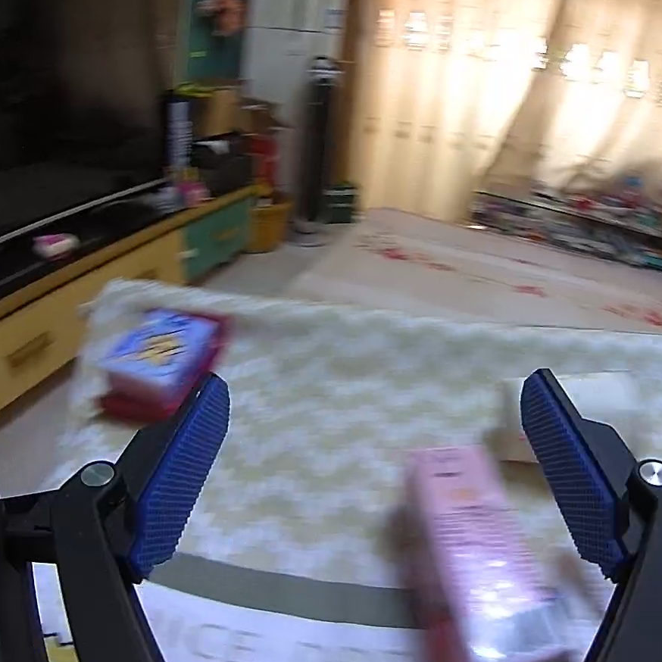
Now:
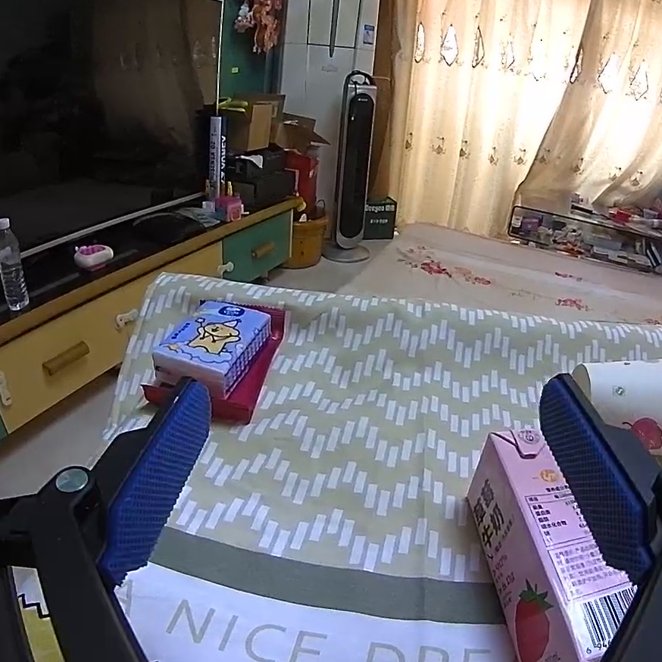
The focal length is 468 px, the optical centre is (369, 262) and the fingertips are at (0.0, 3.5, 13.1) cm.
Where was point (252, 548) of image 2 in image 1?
[194, 553]
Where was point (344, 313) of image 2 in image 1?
[286, 321]
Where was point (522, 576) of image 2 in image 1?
[436, 586]
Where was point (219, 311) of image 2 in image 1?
[165, 321]
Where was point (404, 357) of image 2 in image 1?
[342, 365]
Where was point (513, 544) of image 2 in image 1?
[429, 556]
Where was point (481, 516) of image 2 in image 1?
[406, 527]
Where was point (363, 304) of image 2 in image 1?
[305, 312]
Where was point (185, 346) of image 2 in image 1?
[132, 358]
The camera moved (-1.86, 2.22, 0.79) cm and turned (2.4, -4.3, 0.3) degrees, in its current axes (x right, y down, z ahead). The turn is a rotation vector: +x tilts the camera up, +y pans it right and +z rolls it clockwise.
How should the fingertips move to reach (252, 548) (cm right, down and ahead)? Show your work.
Match in image 1: (194, 553)
Lens distortion: too large to triangulate
Estimated depth ≈ 17.8 cm
Right of the camera ≈ -5.3 cm
Down from the camera ≈ 12.9 cm
Offset = (right, down, depth) - fingertips = (-5.3, 12.9, 17.8) - (0.0, 3.5, 13.1) = (-5.3, 9.4, 4.7) cm
Between the fingers? no
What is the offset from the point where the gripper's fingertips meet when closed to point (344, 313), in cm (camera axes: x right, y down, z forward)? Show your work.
Match in image 1: (286, 321)
Lens distortion: small
Without the rotation = (286, 321) rotated by (-2.4, 4.3, -0.3) degrees = (322, 341)
Parallax in y = 341 - 313 = 28 px
Pixels from centre = 341 - 262 = 79 px
Depth = (focal length × move down - pixels from centre × move ahead) / parallax = (468 × 2.22 - 79 × 0.79) / 28 = (1038.96 - 62.41) / 28 = 976.55 / 28 = 34.9 cm
Right of the camera = (x - centre x) × depth / focal length = (344 - 369) × 34.9 / 468 = -1.9 cm
Down from the camera = (y - centre y) × depth / focal length = (313 - 262) × 34.9 / 468 = 3.8 cm
Offset = (right, down, depth) - fingertips = (-1.9, 3.8, 34.9) - (0.0, 3.5, 13.1) = (-1.9, 0.3, 21.8) cm
Between the fingers? no
